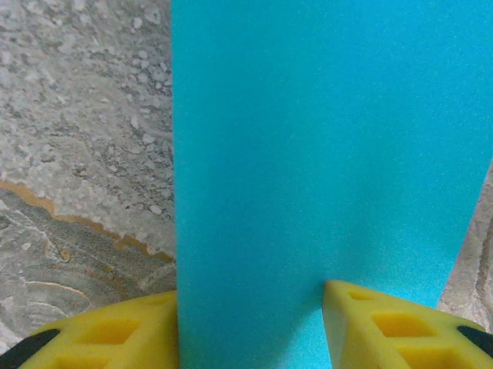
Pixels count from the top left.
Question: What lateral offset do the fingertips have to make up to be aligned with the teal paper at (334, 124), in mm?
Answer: right by 18

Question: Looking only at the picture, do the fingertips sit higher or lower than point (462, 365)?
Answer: higher

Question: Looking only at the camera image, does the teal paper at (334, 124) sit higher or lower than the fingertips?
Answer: higher

